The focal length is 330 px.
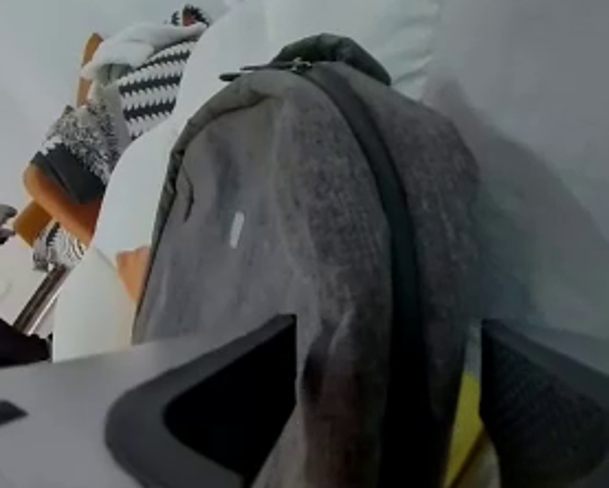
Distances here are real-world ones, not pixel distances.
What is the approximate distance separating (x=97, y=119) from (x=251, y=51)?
0.475 m

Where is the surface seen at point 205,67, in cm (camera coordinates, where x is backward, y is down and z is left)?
(-41.0, -22.9, 14.4)

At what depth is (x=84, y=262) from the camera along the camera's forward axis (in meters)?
0.560

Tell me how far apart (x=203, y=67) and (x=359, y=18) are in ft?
0.908

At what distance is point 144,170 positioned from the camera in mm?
502

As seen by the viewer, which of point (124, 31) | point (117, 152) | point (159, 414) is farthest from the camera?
point (124, 31)

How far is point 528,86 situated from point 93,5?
1533 millimetres

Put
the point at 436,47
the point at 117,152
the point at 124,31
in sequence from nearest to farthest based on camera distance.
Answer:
1. the point at 436,47
2. the point at 117,152
3. the point at 124,31

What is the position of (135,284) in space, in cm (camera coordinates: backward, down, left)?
(-41.9, 5.6, 20.9)

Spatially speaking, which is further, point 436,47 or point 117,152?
point 117,152

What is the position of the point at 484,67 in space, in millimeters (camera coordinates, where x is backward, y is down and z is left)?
(-141, -92, -95)

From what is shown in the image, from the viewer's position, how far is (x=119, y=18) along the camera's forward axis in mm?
1015

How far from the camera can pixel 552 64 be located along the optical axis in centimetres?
10.8

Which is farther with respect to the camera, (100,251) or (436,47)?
(100,251)

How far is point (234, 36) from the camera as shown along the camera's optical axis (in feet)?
1.209

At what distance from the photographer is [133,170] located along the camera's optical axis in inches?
20.38

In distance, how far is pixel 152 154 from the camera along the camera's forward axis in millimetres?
502

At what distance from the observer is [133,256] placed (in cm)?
42.7

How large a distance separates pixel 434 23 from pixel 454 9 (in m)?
0.029

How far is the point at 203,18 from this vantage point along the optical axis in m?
0.871

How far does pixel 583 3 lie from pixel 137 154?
1.949 feet

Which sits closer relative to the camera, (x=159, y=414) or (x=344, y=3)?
(x=159, y=414)

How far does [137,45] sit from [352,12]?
0.765m
